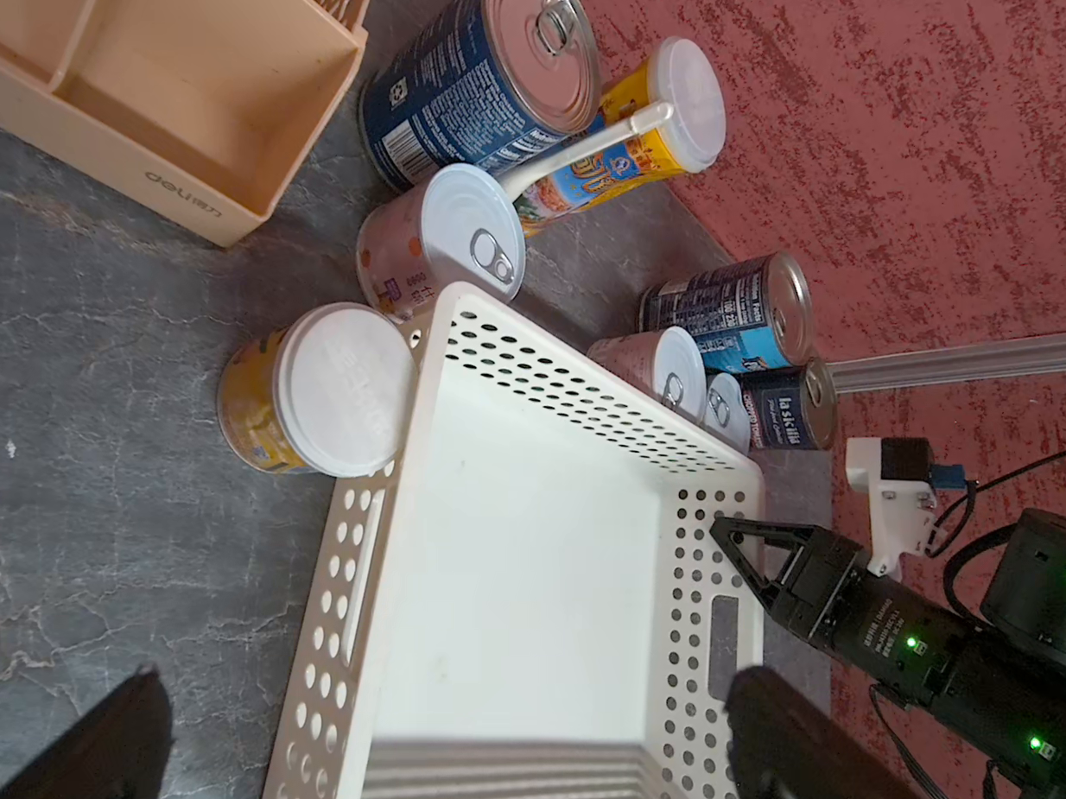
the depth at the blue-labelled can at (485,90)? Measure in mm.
Roughly 279 millimetres from the viewpoint.

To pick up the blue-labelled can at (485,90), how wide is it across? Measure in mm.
My estimate is 85 millimetres.

